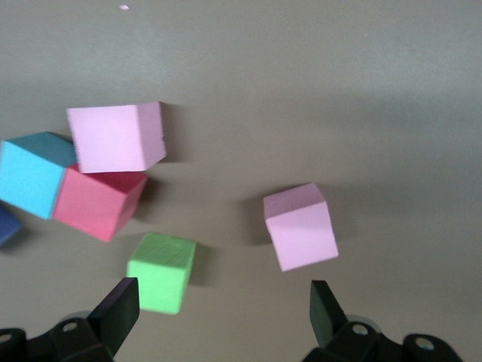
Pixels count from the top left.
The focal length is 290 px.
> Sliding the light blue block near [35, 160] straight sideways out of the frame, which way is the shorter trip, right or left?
left
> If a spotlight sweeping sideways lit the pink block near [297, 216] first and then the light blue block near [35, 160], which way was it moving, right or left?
left
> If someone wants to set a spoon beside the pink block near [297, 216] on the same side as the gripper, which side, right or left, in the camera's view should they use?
left
